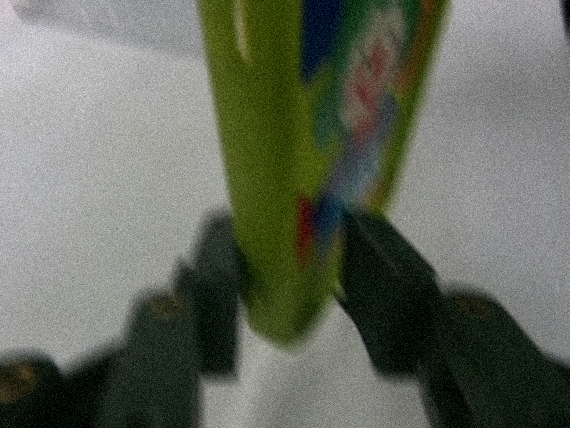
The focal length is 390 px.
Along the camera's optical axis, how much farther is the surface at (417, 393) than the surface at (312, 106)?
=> 8.1 cm
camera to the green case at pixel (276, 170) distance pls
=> 6.3 cm
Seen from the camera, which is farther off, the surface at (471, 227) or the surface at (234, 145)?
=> The surface at (471, 227)
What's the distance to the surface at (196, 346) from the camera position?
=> 6.1 cm
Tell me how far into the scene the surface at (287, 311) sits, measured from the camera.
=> 8.8 cm
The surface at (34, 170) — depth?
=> 19.0 cm
